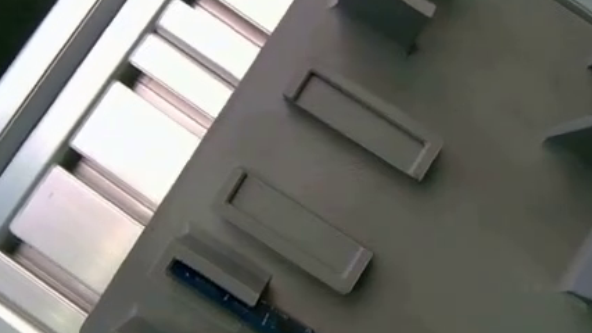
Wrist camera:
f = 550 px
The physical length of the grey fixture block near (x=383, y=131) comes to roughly six centimetres.
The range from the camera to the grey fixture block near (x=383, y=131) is twenty centimetres.
